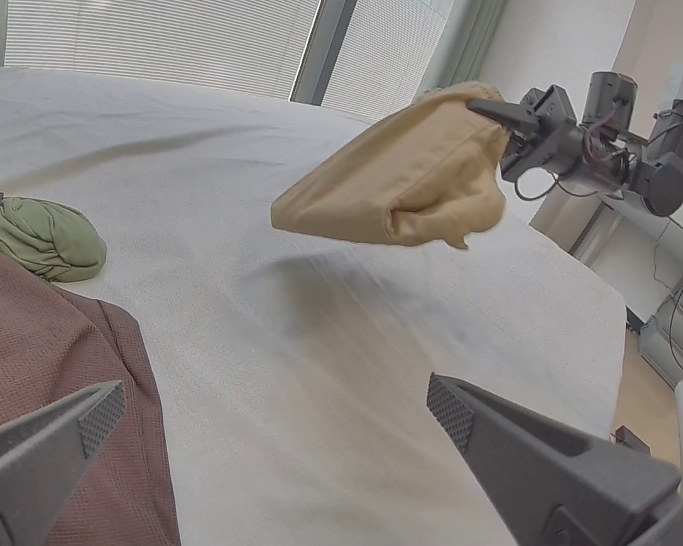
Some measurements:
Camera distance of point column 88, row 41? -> approx. 28.3 inches
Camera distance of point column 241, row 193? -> approx. 19.6 inches
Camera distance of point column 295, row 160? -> approx. 27.5 inches
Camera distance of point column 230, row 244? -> approx. 15.6 inches
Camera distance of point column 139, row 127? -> approx. 20.8 inches
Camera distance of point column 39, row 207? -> approx. 9.2 inches
